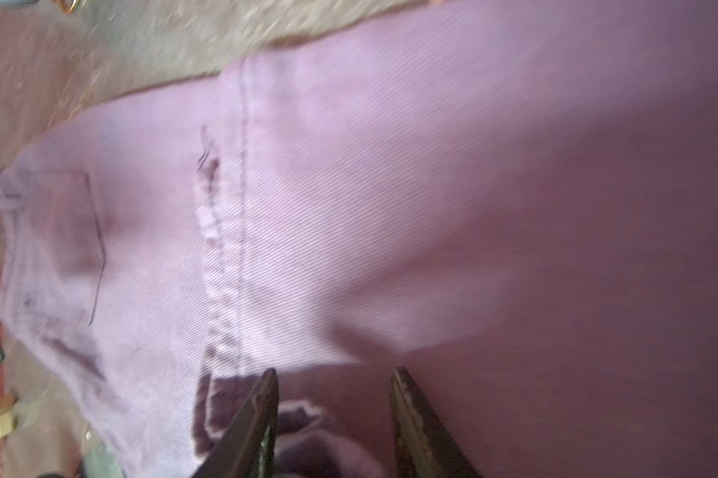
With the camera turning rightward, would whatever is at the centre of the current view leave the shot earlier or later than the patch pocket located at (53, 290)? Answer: later
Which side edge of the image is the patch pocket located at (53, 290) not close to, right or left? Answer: right
